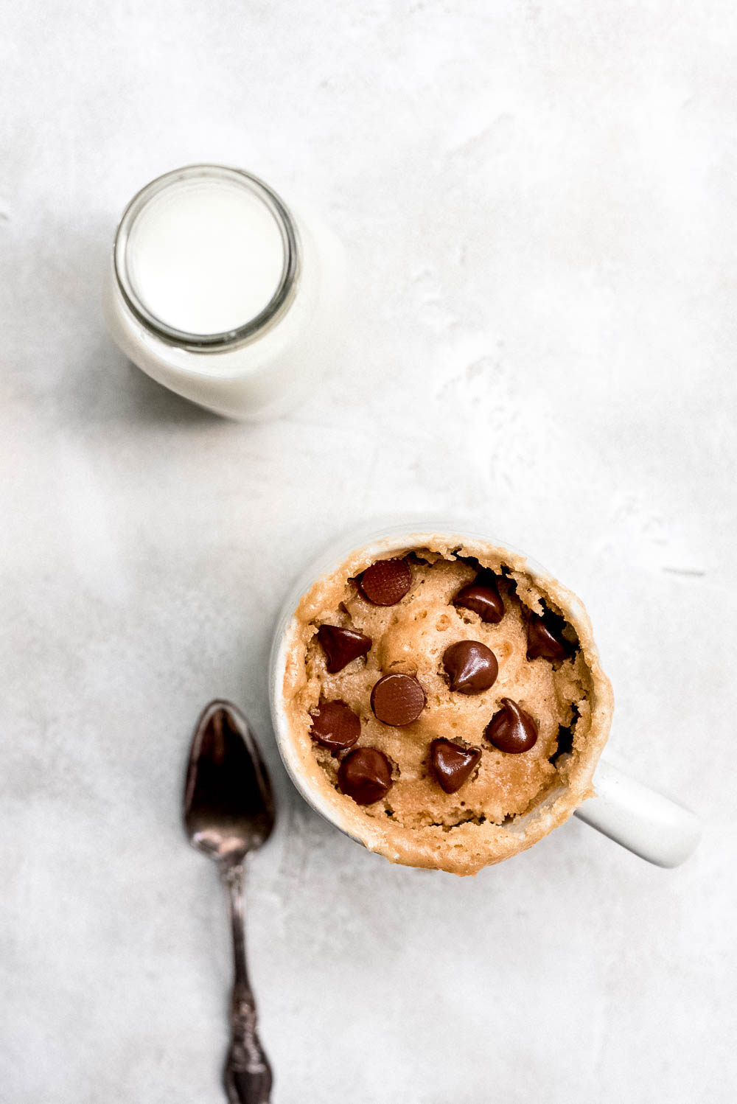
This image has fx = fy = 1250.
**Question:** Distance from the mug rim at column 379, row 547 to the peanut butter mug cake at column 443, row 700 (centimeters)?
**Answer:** 4.1cm.

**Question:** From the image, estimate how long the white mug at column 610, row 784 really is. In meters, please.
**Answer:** 0.121m.

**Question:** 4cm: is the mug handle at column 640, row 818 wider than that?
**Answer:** No.

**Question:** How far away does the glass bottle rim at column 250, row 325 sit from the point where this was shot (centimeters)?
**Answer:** 30.3cm.

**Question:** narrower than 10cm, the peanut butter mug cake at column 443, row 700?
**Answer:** Yes.

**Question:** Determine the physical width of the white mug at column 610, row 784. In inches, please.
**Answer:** 3.2in.

